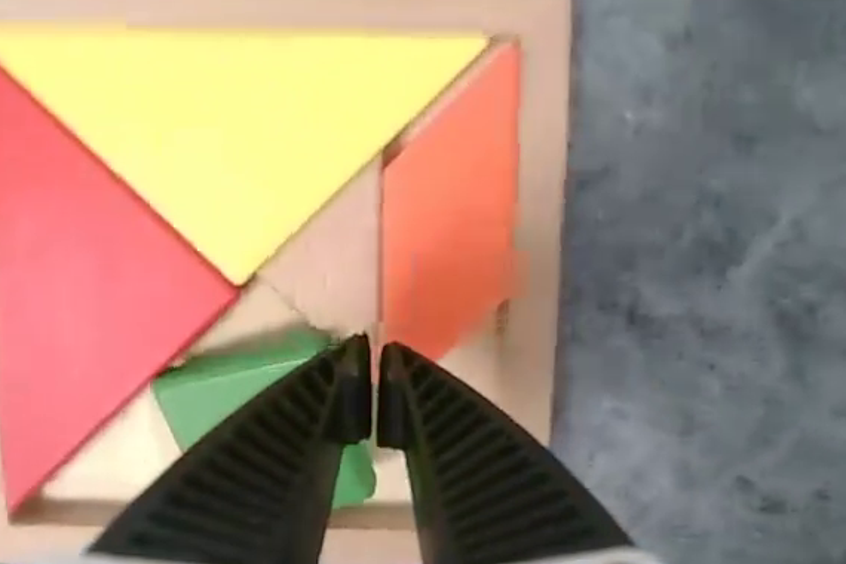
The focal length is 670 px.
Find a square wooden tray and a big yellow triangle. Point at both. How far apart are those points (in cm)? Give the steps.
Square wooden tray: at (508, 361), depth ≈ 14.0 cm
Big yellow triangle: at (235, 131), depth ≈ 13.1 cm
Offset across the image ≈ 7.1 cm
Depth offset = 14.0 − 13.1 = 0.9 cm
Total distance = √(offset across the image² + depth offset²) = √(7.1² + 0.9²) = 7.2 cm
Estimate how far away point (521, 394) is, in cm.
14.2
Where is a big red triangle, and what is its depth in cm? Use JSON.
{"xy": [100, 294], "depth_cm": 13.5}
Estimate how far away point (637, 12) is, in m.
0.134
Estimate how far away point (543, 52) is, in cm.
13.1
